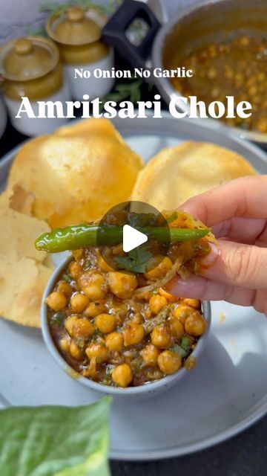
[request] Determine whether the white ceramic bowl seen at (106,389) or the fried puri bread seen at (73,174) is closer to the camera.
[reply] white ceramic bowl
[request] Tell me the width of the white ceramic bowl seen at (106,389) in the real world. In centimeters, please. Leave out the unit.
[reply] 8.4
[request] Depth to the chickpea seen at (122,284), please. In centimeters, please. Leave out the unit.
[reply] 38.5
[request] Please work out how wide the chickpea seen at (122,284) is. In centimeters, please. Leave out the unit.
[reply] 1.3
